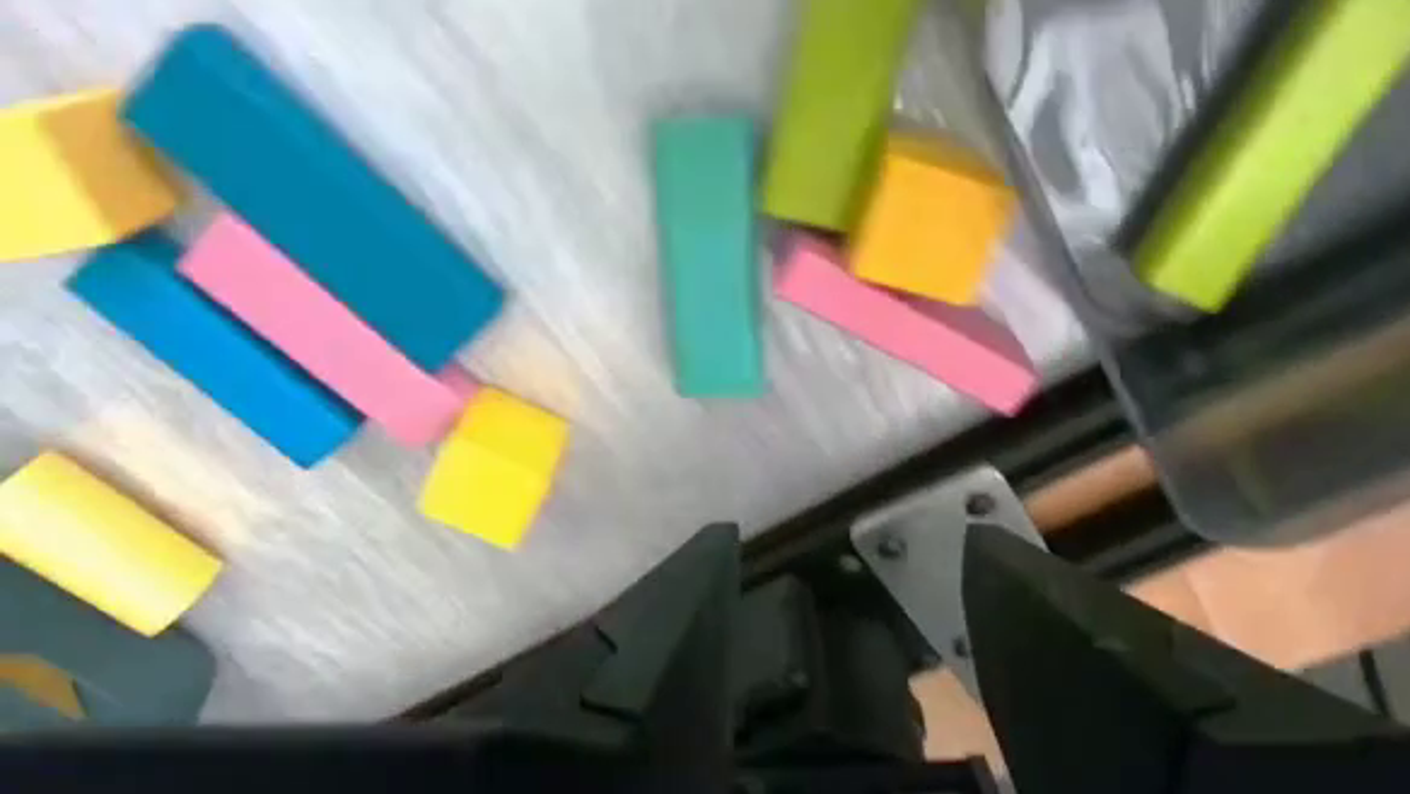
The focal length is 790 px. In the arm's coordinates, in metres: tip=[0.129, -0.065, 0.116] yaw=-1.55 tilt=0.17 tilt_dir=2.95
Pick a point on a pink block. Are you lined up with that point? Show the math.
Pink block: at (942, 339)
Where the gripper would land: (831, 289)
Error right in the picture ≈ 0.030 m
Error up in the picture ≈ -0.014 m
Picture right, in the arm's axes = (cos(yaw), sin(yaw)) = (cos(-1.55), sin(-1.55)) = (0.021, -1.000)
Picture up, in the arm's axes = (-sin(yaw), cos(yaw)) = (1.000, 0.021)
Move = error right × picture right + error up × picture up = 0.030 × (0.021, -1.000) + (-0.014) × (1.000, 0.021) = (-0.013, -0.030) m
New position = tip + move = (0.129, -0.065) + (-0.013, -0.030) = (0.116, -0.095) m
Length of the move = √((-0.013)² + (-0.030)²) = 0.033 m
Lined up (within 0.02 m)? 0.033 ≥ 0.02, so no
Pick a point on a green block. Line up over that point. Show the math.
Green block: at (838, 88)
Where the gripper would land: (831, 289)
Error right in the picture ≈ 0.000 m
Error up in the picture ≈ 0.048 m
Picture right, in the arm's axes = (cos(yaw), sin(yaw)) = (cos(-1.55), sin(-1.55)) = (0.021, -1.000)
Picture up, in the arm's axes = (-sin(yaw), cos(yaw)) = (1.000, 0.021)
Move = error right × picture right + error up × picture up = 0.000 × (0.021, -1.000) + 0.048 × (1.000, 0.021) = (0.048, 0.001) m
New position = tip + move = (0.129, -0.065) + (0.048, 0.001) = (0.177, -0.064) m
Length of the move = √(0.048² + 0.001²) = 0.048 m
Lined up to begin with (within 0.02 m)? 0.048 ≥ 0.02, so no
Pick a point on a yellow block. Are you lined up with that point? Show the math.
Yellow block: at (83, 536)
Where the gripper would land: (831, 289)
Error right in the picture ≈ -0.230 m
Error up in the picture ≈ -0.081 m
Picture right, in the arm's axes = (cos(yaw), sin(yaw)) = (cos(-1.55), sin(-1.55)) = (0.021, -1.000)
Picture up, in the arm's axes = (-sin(yaw), cos(yaw)) = (1.000, 0.021)
Move = error right × picture right + error up × picture up = -0.230 × (0.021, -1.000) + (-0.081) × (1.000, 0.021) = (-0.086, 0.228) m
New position = tip + move = (0.129, -0.065) + (-0.086, 0.228) = (0.043, 0.163) m
Length of the move = √((-0.086)² + 0.228²) = 0.244 m
Lined up (within 0.02 m)? 0.244 ≥ 0.02, so no
